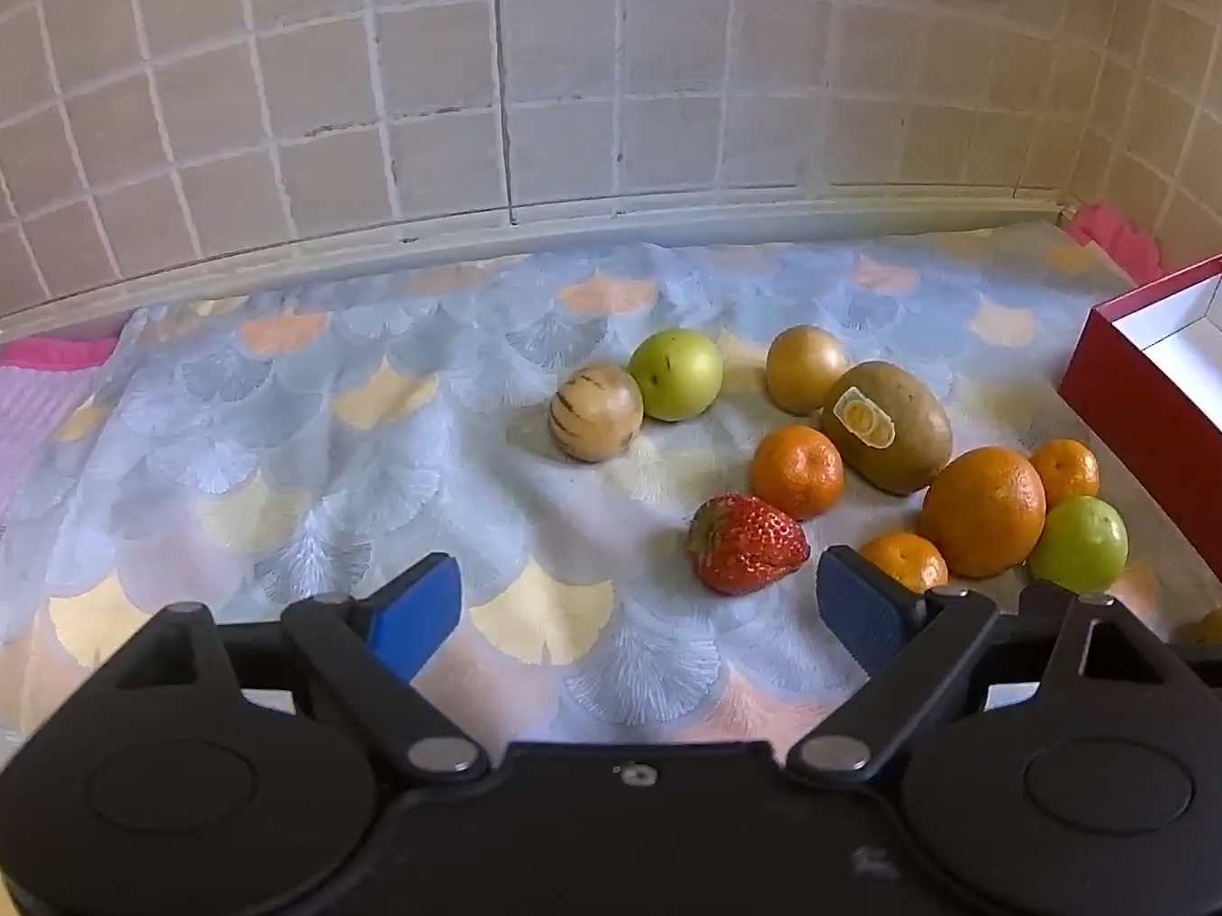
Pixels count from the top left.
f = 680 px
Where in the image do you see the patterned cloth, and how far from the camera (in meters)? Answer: (276, 453), 0.30 meters
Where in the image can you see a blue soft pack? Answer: No blue soft pack in view, so I can't say.
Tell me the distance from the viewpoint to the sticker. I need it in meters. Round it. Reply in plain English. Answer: Looks like 0.29 meters.
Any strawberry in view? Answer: yep
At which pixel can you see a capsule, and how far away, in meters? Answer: I don't see the capsule anywhere in the frame.
